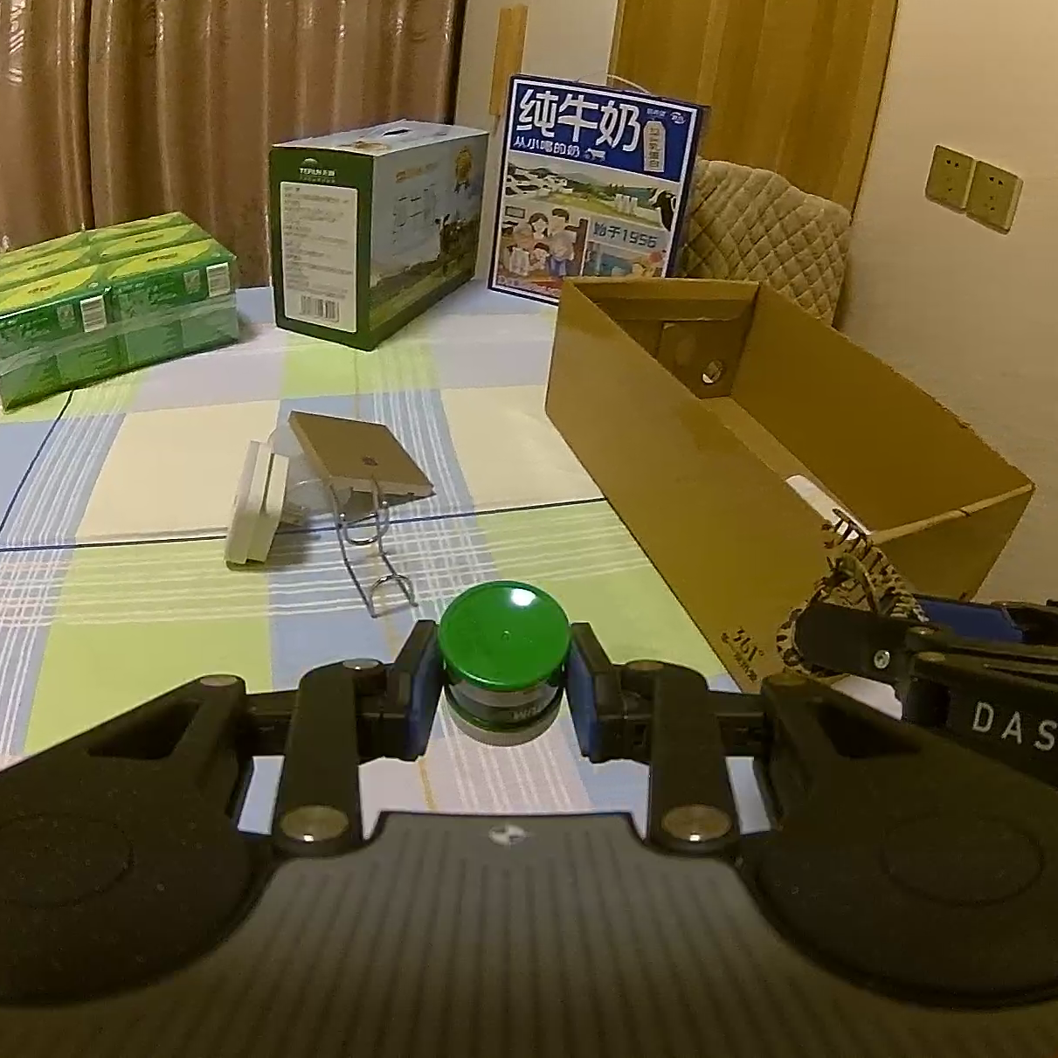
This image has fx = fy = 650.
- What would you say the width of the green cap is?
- ~28 mm
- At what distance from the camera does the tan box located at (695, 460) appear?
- ~368 mm
